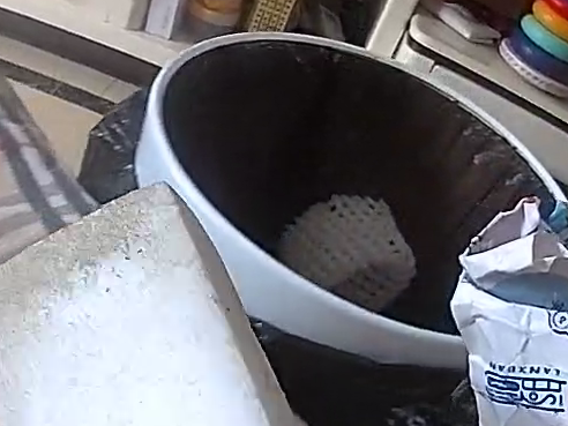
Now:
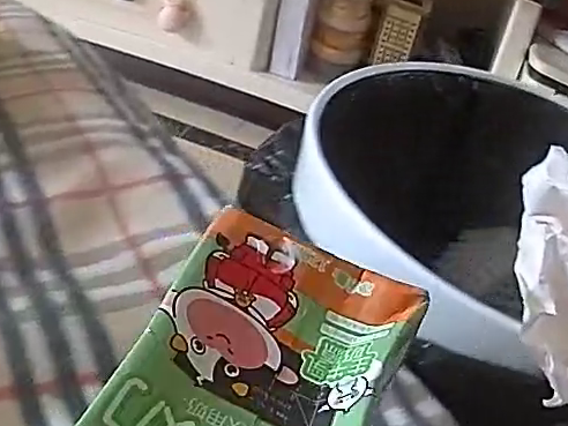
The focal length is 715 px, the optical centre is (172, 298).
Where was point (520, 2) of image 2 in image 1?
out of view
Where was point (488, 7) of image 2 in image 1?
out of view
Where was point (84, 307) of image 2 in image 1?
out of view
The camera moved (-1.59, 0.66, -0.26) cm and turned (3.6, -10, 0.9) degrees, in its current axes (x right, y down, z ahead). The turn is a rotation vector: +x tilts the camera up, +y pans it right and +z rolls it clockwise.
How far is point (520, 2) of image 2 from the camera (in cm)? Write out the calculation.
In image 1: out of view, so can't triangulate
Depth by eye ≈ 95.3 cm
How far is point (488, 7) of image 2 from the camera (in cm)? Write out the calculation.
In image 1: out of view, so can't triangulate
Depth by eye ≈ 117.9 cm
